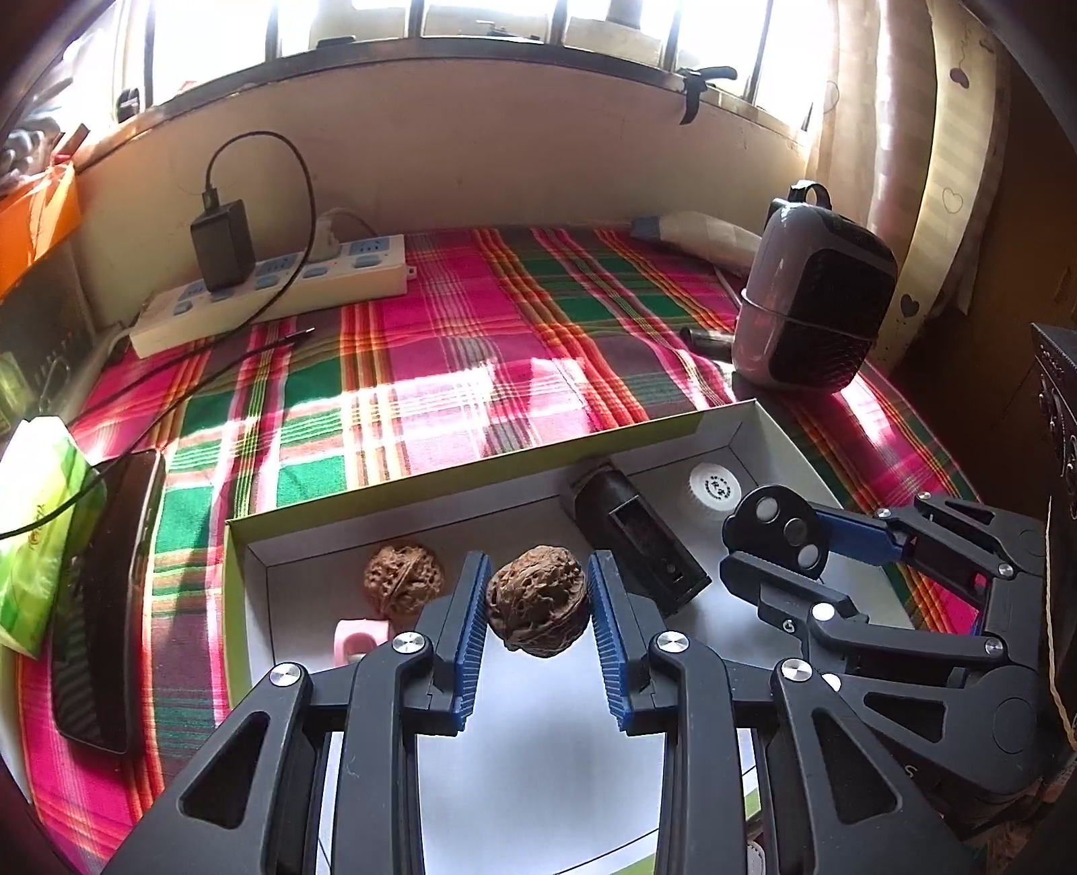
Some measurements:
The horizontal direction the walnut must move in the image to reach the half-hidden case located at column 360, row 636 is left.
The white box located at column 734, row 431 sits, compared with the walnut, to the right in the photo.
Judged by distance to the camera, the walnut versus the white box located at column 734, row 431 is closer.
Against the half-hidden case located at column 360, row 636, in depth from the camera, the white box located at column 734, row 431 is farther.
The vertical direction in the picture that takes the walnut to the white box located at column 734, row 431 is up.
